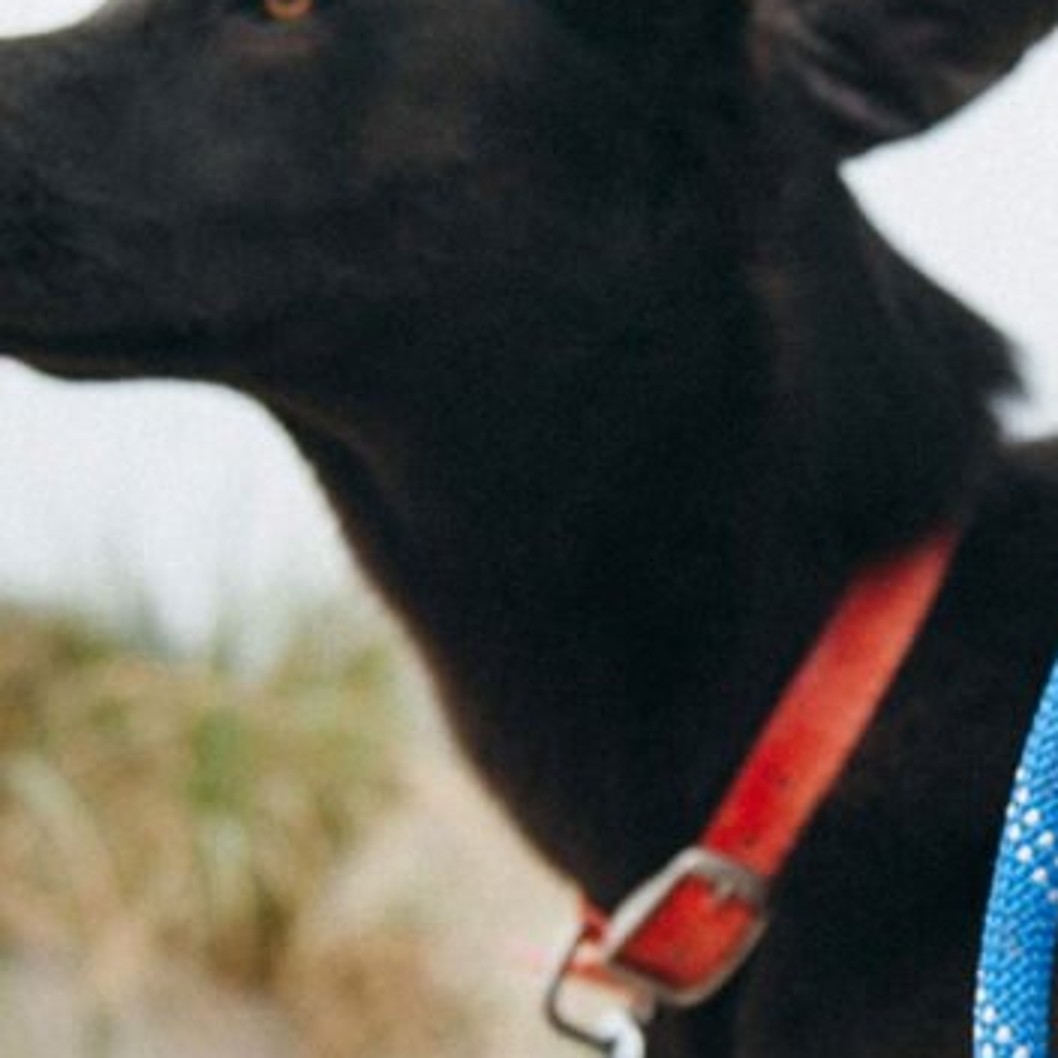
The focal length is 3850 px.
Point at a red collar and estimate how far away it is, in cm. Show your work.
Pixel: (761, 798)
Edge pixels: (557, 1020), (948, 533)
Size in the image = √((948 - 557)² + (1020 - 533)²) = 625 px
Physical size ≈ 17.3 cm
Distance from the camera = focal length · physical size / size in the image = 3850 · 17.3 / 625 = 106.6 cm
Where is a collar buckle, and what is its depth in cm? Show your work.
Pixel: (716, 930)
Edge pixels: (611, 981), (764, 879)
Size in the image = √((764 - 611)² + (981 - 879)²) = 184 px
Physical size ≈ 5.1 cm
Distance from the camera = focal length · physical size / size in the image = 3850 · 5.1 / 184 = 106.7 cm
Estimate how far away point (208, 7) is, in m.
1.129
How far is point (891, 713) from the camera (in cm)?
108.2
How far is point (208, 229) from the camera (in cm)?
110.6
